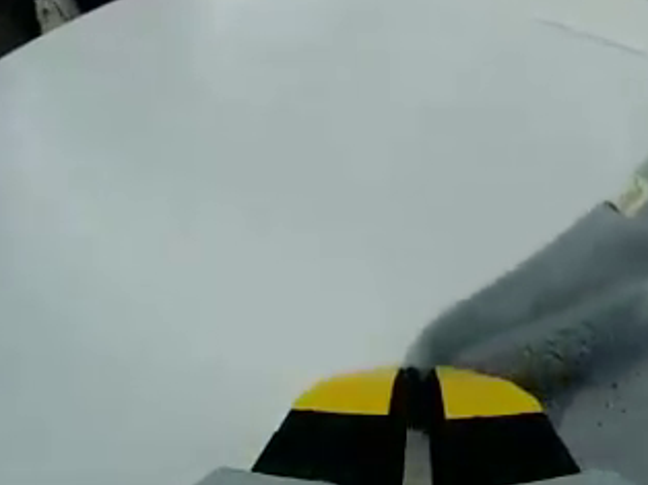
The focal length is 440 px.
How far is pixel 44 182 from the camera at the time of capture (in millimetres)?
209

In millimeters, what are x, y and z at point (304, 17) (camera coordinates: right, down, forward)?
(-26, -219, 392)

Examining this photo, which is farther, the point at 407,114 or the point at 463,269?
the point at 407,114

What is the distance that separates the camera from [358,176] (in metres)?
0.219

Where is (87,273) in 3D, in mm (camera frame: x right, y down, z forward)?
(-102, 16, 169)

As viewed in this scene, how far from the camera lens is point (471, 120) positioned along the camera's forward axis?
261 mm

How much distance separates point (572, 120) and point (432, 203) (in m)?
0.155

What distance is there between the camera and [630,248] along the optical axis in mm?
150

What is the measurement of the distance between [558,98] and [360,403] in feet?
0.986

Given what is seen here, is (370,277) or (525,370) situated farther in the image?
(370,277)

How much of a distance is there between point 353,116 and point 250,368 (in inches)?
6.78

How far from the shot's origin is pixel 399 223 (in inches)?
7.67

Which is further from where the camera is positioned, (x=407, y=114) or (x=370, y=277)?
(x=407, y=114)

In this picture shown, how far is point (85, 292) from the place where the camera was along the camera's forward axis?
162 millimetres

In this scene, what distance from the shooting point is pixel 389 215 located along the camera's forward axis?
0.199m

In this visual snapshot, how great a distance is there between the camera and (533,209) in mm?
203

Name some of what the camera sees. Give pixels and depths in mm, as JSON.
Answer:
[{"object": "white table", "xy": [184, 180], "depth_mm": 214}]

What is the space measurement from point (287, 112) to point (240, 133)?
36 millimetres
